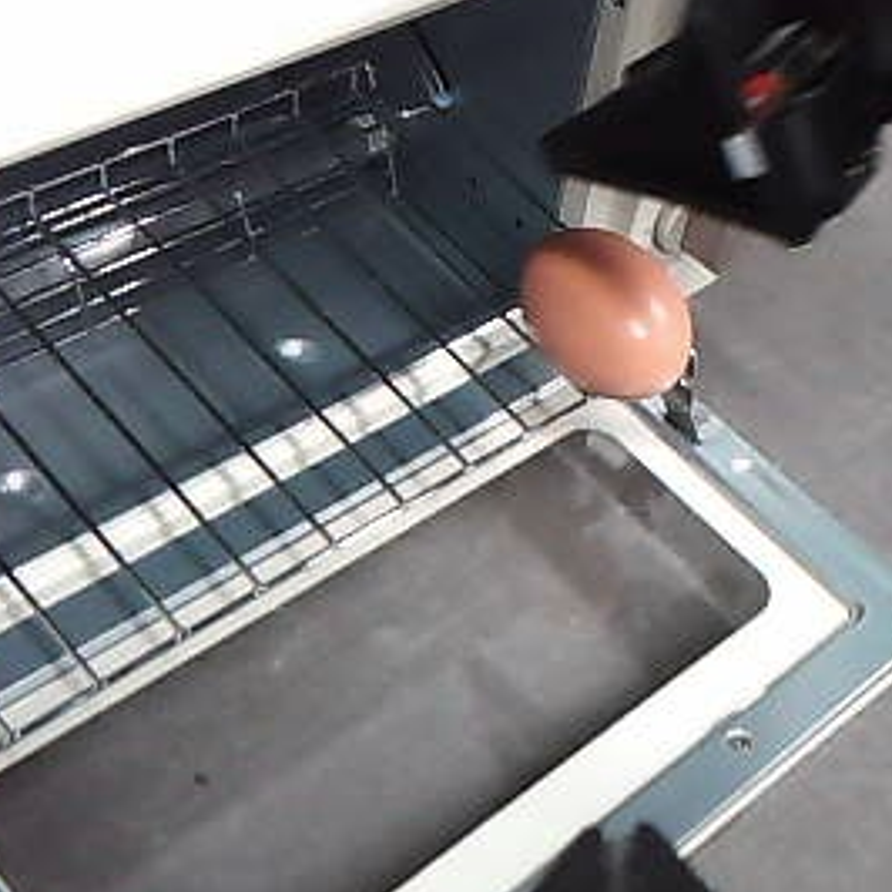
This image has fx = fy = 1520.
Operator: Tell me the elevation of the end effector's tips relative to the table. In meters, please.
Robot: 0.293 m.
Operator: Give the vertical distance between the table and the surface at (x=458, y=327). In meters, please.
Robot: 0.041 m.
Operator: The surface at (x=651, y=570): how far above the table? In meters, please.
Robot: 0.000 m.
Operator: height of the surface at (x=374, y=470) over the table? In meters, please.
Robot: 0.039 m.
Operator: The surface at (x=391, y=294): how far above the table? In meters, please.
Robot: 0.034 m.
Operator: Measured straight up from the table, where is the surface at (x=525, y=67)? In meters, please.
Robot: 0.118 m.
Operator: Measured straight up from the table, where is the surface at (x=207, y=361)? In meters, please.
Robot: 0.031 m.
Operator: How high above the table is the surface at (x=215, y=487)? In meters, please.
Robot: 0.043 m.
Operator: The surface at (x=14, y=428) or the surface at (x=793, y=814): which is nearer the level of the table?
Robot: The surface at (x=793, y=814).
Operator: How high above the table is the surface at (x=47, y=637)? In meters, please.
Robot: 0.041 m.
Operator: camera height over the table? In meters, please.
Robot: 0.406 m.
